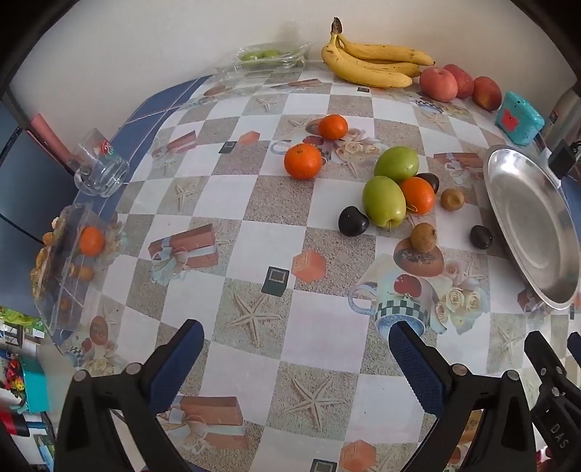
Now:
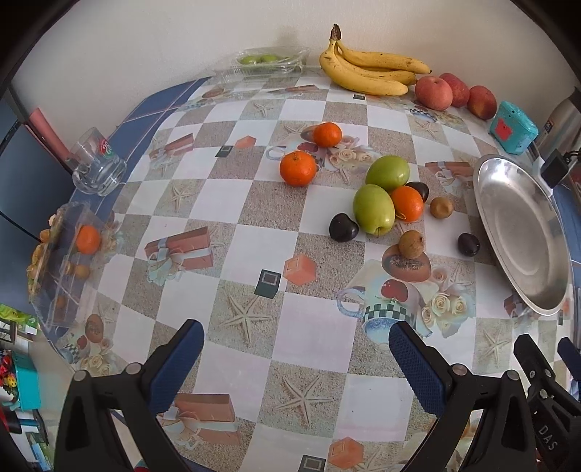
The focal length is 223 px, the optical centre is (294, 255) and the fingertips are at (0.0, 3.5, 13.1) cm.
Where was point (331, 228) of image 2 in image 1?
[340, 222]
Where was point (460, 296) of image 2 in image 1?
[474, 290]
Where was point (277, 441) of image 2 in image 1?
[286, 445]
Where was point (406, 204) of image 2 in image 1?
[417, 196]
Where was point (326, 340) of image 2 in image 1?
[337, 339]
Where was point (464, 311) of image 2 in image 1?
[478, 306]
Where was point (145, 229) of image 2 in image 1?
[148, 228]
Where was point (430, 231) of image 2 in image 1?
[442, 223]
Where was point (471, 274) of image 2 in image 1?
[484, 268]
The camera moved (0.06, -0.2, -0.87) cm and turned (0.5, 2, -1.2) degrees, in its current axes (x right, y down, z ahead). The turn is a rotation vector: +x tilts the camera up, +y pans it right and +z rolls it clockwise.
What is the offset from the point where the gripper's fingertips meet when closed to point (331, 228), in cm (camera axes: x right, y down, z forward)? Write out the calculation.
Same point in image 1: (340, 222)
Lens distortion: small
Without the rotation = (340, 222) rotated by (-0.5, -2, 1.2) degrees = (333, 225)
Shift in y = 225 − 228 = -3 px, too small to triangulate
Depth ≈ 20.4 cm
Right of the camera = (x − centre x) × depth ÷ focal length = (331 − 294) × 20.4 ÷ 223 = 3.4 cm
Down from the camera = (y − centre y) × depth ÷ focal length = (228 − 255) × 20.4 ÷ 223 = -2.5 cm
Offset = (right, down, depth) − fingertips = (3.4, -2.5, 20.4) − (0.0, 3.5, 13.1) = (3.4, -6.0, 7.3) cm
Between the fingers? no
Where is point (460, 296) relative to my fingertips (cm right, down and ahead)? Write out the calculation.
Same point in image 1: (474, 290)
Lens distortion: too large to triangulate
Depth ≈ 17.8 cm
Right of the camera ≈ 16.8 cm
Down from the camera ≈ 4.1 cm
Offset = (right, down, depth) − fingertips = (16.8, 4.1, 17.8) − (0.0, 3.5, 13.1) = (16.8, 0.6, 4.7) cm
Between the fingers? no
